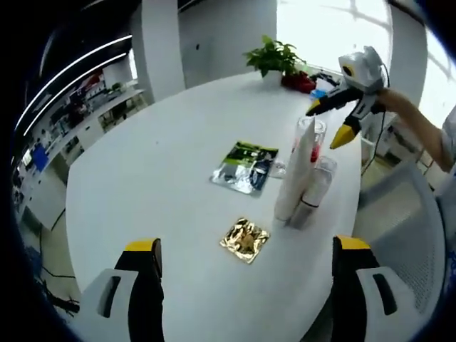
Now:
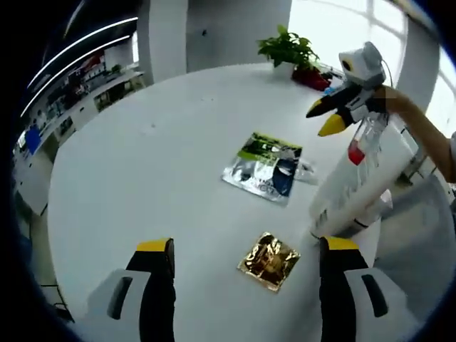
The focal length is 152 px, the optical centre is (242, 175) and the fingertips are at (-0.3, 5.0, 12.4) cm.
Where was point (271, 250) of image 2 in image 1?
[245, 231]
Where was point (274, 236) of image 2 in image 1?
[248, 220]
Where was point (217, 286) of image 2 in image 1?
[203, 258]
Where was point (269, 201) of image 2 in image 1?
[246, 195]
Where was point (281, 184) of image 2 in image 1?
[256, 180]
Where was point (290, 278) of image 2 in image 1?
[261, 252]
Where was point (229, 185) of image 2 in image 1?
[215, 185]
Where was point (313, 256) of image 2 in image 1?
[281, 235]
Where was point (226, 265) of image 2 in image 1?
[209, 242]
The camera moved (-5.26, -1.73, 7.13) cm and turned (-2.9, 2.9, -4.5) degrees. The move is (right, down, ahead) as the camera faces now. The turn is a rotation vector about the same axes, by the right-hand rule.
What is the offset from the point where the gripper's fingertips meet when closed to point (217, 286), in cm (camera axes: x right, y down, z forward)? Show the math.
Same point in image 1: (203, 258)
Lens distortion: too large to triangulate
Estimated depth ≈ 14.6 cm
Right of the camera ≈ -3.0 cm
Down from the camera ≈ 13.6 cm
From the fingertips = (right, down, depth) - fingertips = (-3.0, 13.6, 14.6) - (-0.3, 5.0, 12.4) = (-2.7, 8.6, 2.2) cm
Between the fingers? no
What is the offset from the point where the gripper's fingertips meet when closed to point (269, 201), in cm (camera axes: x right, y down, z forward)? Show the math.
Same point in image 1: (246, 195)
Lens distortion: small
Corrected for the turn = (246, 195) rotated by (2.9, -2.9, 4.5) degrees = (237, 187)
Disparity in x = 237 - 269 = -32 px
Pixels from centre = 237 - 242 = -5 px
Depth = (focal length × move right - pixels from centre × move ahead) / disparity = (152 × (-5.26) - (-5) × 7.13) / (-32) = (-799.52 - (-35.65)) / (-32) = -763.87 / (-32) = 23.9 cm
Right of the camera ≈ 4.4 cm
Down from the camera ≈ 4.3 cm
From the fingertips = (right, down, depth) - fingertips = (4.4, 4.3, 23.9) - (-0.3, 5.0, 12.4) = (4.7, -0.7, 11.5) cm
Between the fingers? no
